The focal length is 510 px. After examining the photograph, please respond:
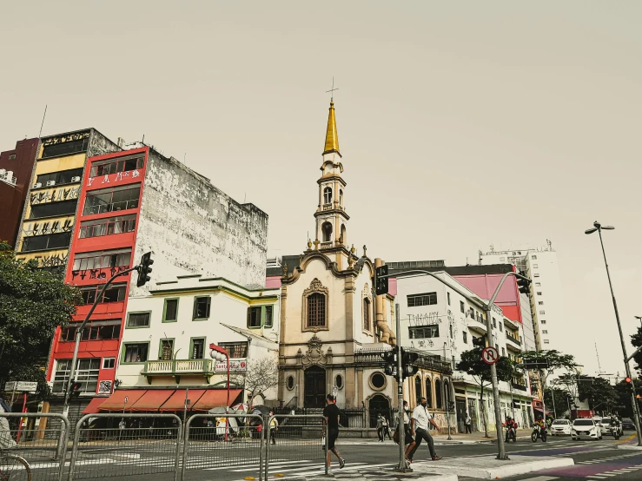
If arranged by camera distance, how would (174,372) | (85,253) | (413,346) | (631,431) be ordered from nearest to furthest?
(174,372) < (85,253) < (413,346) < (631,431)

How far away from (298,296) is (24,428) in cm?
3503

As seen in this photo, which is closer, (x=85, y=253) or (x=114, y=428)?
(x=114, y=428)

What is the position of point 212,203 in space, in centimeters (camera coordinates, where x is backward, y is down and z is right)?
(-5278, -379, -1114)

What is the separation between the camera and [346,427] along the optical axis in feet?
120

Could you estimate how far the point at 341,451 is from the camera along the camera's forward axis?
2139 centimetres

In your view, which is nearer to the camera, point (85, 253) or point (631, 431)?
point (85, 253)

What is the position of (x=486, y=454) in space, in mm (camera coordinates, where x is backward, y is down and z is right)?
(-19422, 8084, 6264)

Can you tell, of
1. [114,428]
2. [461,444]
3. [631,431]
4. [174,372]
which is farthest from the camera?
[631,431]

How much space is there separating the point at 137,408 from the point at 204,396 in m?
4.78

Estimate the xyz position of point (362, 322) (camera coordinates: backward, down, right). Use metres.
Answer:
(-42.59, 6.80, 3.45)

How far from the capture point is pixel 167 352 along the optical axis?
3900 centimetres

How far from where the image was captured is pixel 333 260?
1730 inches

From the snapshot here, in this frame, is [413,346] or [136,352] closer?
[136,352]

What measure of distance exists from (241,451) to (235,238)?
4600cm

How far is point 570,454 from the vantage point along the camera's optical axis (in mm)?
20547

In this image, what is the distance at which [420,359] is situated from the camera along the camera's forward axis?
41.1 m

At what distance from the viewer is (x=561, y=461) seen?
605 inches

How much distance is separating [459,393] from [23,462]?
46.4 metres

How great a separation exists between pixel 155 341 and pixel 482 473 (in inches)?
1249

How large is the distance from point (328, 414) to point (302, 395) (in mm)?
27971

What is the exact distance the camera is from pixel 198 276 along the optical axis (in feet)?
134

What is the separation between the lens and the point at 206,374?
118ft
